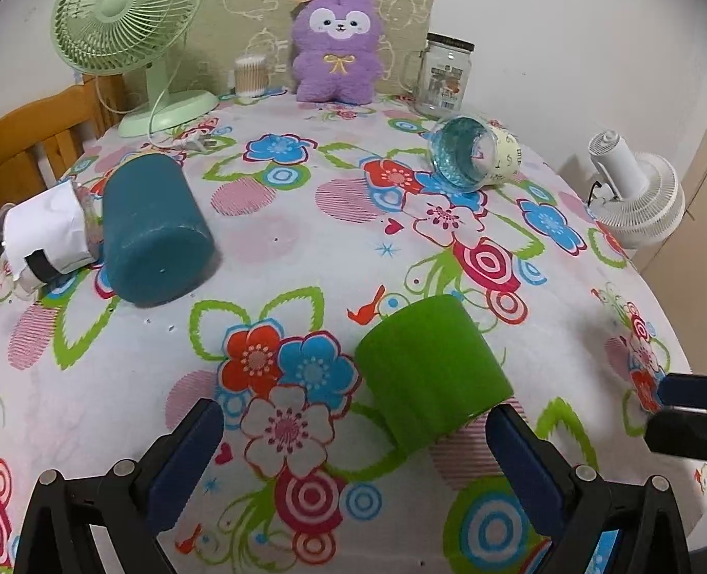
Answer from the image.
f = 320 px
So how far away from us is the spot at pixel (226, 341) in this picture?
Answer:
I'd estimate 15.0cm.
What distance is the spot at pixel (507, 280) from the camera at?
Answer:
Estimated at 20.3cm.
Of the spot at pixel (438, 508) and the spot at pixel (537, 491), which has the smaller depth?
Answer:
The spot at pixel (537, 491) is closer.
